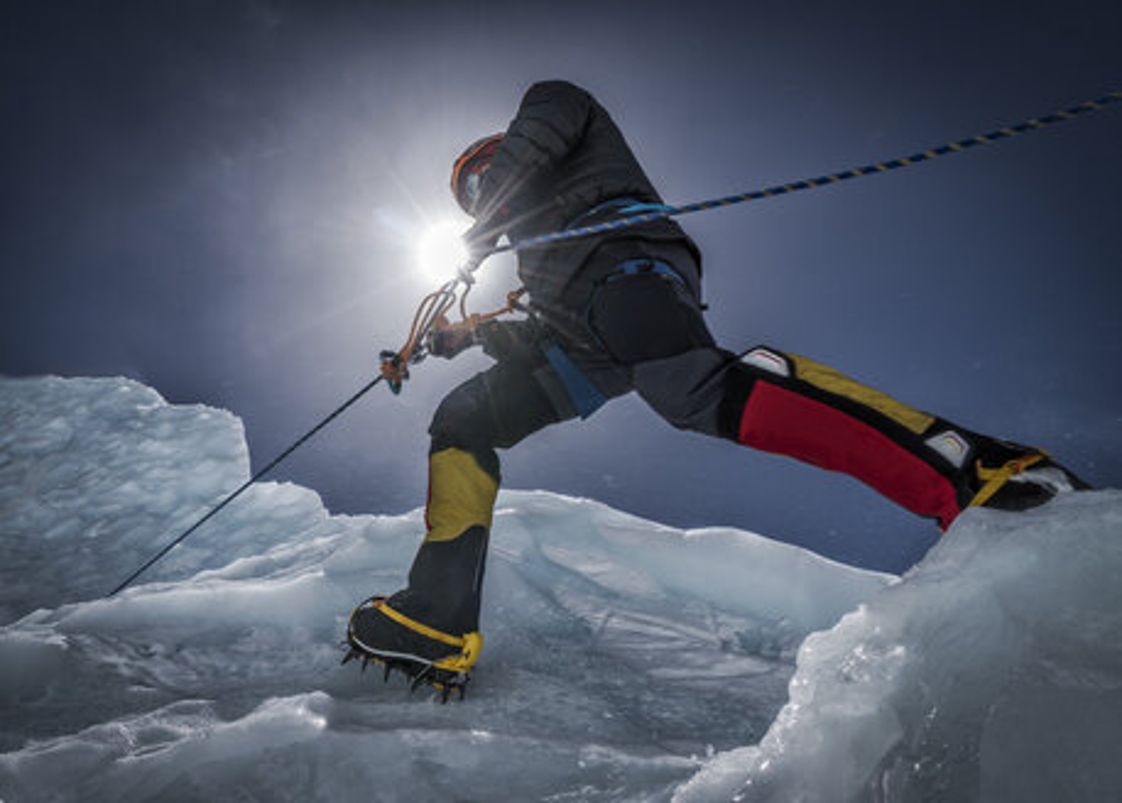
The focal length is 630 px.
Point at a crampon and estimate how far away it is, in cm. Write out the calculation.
Position in the image: (412, 664)
Edge pixels: (349, 637), (469, 676)
Size in the image = √((469 - 349)² + (676 - 637)²) = 126 px
True size ≈ 25.4 cm
Depth = focal length · true size / size in the image = 630 · 25.4 / 126 = 127.0 cm
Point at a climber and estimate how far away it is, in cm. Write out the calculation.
Position in the image: (643, 353)
Edge pixels: (429, 346), (1084, 485)
Size in the image = √((1084 - 429)² + (485 - 346)²) = 670 px
True size ≈ 140.2 cm
Depth = focal length · true size / size in the image = 630 · 140.2 / 670 = 131.8 cm
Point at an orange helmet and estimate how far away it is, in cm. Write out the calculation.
Position in the image: (471, 172)
Edge pixels: (459, 204), (491, 135)
Size in the image = √((491 - 459)² + (204 - 135)²) = 76 px
True size ≈ 21.1 cm
Depth = focal length · true size / size in the image = 630 · 21.1 / 76 = 174.9 cm
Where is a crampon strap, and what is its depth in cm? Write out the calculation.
Position in the image: (425, 630)
Edge pixels: (376, 605), (476, 659)
Size in the image = √((476 - 376)² + (659 - 605)²) = 114 px
True size ≈ 23.6 cm
Depth = focal length · true size / size in the image = 630 · 23.6 / 114 = 130.4 cm
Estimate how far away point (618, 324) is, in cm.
126.3
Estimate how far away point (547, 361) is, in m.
1.57
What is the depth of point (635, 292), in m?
1.26
